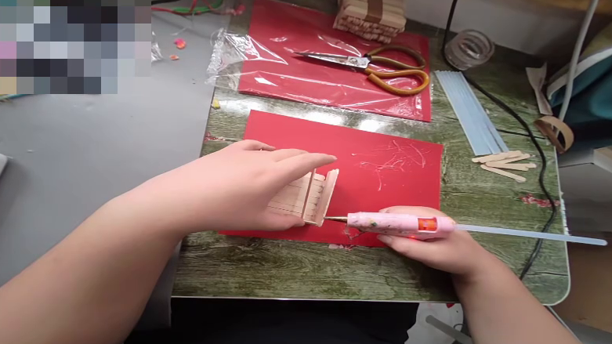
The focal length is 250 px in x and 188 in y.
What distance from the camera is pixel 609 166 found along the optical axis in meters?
0.558

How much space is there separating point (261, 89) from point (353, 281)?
0.350 m

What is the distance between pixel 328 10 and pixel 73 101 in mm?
398

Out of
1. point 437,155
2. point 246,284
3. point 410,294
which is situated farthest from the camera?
point 437,155

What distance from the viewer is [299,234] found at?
303 millimetres

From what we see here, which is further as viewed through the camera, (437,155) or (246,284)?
(437,155)

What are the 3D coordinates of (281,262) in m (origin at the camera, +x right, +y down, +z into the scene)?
(-0.030, 0.145, 0.292)

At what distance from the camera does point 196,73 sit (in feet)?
1.051

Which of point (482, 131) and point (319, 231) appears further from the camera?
point (482, 131)

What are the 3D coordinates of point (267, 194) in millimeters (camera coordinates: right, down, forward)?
(-33, 26, 207)

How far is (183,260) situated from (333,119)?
301 millimetres

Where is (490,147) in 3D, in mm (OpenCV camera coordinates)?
(301, -52, 412)

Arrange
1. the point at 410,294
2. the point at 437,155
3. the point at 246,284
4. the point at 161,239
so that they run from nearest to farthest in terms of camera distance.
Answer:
the point at 161,239 < the point at 246,284 < the point at 410,294 < the point at 437,155

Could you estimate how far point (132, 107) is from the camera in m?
0.291

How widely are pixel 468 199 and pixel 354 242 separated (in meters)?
0.206

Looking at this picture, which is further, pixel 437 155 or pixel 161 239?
pixel 437 155

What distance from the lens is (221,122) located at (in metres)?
0.314

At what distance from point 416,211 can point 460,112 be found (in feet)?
0.852

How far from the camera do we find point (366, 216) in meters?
0.257

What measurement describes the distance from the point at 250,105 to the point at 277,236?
22.5 centimetres

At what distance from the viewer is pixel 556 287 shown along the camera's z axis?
0.386 m

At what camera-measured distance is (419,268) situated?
332 mm

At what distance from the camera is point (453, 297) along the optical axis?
336 millimetres
